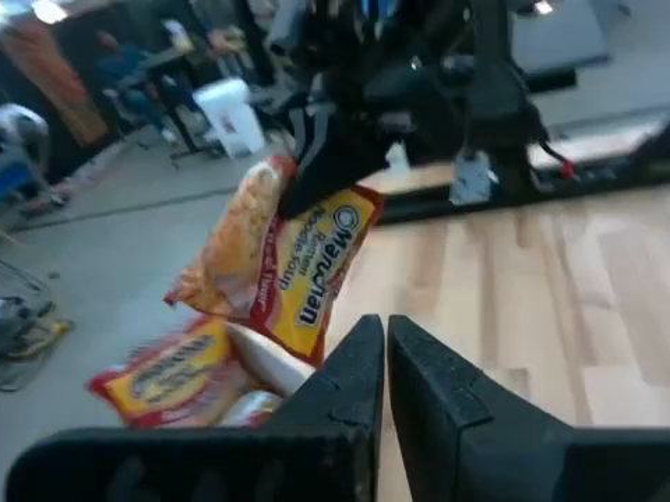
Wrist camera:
Point (473, 190) is how far from the camera?
about 0.66 m
I want the one farther from the camera, point (133, 52) or point (304, 400).
point (133, 52)
Could you check which is nearer to the camera, point (155, 400) or point (36, 45)?
point (155, 400)
i need the depth for point (27, 216)
about 4.88 m
What distance separates point (473, 190) from point (155, 400)?
about 0.50 m
Taking 5 m as the threshold, is point (186, 254) beyond it from the camera?
no
How far apart are point (36, 45) and point (186, 254) in real space, point to point?
about 3.60 m
